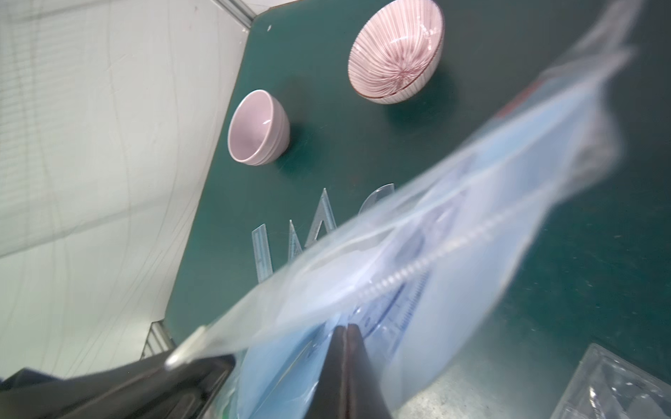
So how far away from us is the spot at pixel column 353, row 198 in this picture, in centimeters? Around 32.9 cm.
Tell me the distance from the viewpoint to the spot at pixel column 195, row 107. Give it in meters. Around 0.538 m.
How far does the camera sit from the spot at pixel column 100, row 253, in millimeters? Around 493 mm.
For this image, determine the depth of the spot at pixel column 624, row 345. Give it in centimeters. Around 16.8 cm.
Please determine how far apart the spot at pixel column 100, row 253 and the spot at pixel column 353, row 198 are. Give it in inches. Around 20.7 in.
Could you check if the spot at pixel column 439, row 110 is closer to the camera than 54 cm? Yep.
